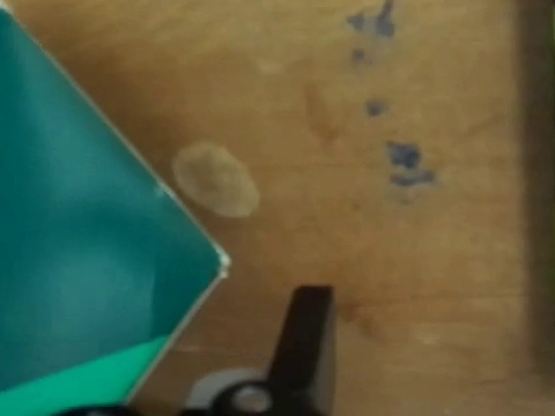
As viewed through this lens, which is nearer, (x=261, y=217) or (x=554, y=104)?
(x=554, y=104)

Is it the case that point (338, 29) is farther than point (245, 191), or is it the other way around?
point (245, 191)

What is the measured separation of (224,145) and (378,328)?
0.048 m

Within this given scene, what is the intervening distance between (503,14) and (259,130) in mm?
47

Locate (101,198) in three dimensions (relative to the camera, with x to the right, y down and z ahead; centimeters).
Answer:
(-2.6, -0.1, 13.3)

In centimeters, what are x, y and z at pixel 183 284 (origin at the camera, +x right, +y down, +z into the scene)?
(-1.4, 1.2, 13.7)

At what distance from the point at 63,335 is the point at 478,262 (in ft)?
0.241

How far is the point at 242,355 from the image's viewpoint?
0.181 metres

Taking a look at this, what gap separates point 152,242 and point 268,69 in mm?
36

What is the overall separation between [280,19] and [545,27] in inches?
1.69

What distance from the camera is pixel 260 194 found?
159mm

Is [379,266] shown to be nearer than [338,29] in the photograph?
No

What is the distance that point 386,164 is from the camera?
14.9 centimetres

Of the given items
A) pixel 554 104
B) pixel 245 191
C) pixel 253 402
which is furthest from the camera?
pixel 245 191

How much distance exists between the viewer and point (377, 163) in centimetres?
15.0

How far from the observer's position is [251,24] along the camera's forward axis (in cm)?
14.3

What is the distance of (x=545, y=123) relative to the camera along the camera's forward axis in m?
0.137

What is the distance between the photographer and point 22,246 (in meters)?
0.126

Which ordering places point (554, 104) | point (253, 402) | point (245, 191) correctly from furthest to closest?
1. point (245, 191)
2. point (554, 104)
3. point (253, 402)

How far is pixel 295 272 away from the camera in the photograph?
0.166m

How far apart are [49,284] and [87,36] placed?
48 mm

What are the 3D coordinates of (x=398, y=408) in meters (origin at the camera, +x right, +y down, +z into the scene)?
(0.026, 0.043, 0.177)

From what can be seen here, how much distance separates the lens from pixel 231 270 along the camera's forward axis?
0.170m
